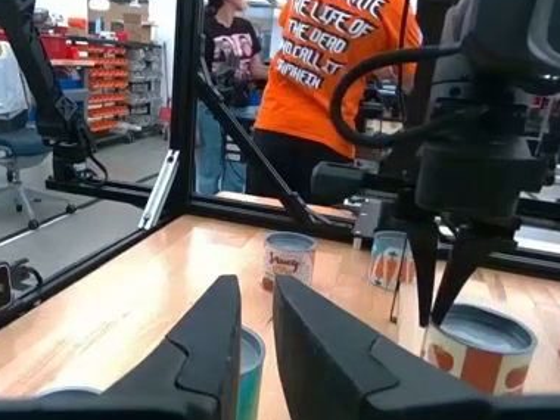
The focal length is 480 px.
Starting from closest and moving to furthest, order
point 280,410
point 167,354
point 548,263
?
point 167,354 < point 280,410 < point 548,263

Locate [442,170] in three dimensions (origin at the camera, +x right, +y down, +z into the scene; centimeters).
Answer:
(8.5, -2.1, 26.7)

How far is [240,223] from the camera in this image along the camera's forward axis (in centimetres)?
79.7

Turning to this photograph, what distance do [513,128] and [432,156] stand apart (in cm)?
4.6

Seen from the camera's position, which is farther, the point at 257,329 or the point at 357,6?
the point at 357,6

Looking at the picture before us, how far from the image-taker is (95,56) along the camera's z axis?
4.538m

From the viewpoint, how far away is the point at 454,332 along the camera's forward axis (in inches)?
12.90

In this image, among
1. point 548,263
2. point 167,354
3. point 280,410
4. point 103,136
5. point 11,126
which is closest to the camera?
point 167,354

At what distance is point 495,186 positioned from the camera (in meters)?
0.262

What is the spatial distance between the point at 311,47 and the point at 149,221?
748mm

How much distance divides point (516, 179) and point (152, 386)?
0.249 meters

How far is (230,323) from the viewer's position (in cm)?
7.6

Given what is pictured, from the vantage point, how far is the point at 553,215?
0.995 feet

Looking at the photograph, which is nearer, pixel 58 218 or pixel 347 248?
pixel 347 248

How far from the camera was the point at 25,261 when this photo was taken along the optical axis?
0.468m

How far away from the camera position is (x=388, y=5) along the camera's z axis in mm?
1212

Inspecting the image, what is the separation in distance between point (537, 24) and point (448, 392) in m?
0.220

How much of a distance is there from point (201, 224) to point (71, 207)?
306.9 cm

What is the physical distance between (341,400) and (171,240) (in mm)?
636

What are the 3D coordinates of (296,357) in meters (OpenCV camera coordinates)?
(0.003, 0.027, 0.086)

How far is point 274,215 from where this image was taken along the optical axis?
793 millimetres

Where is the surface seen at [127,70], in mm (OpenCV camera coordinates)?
(-1651, -1513, 4950)
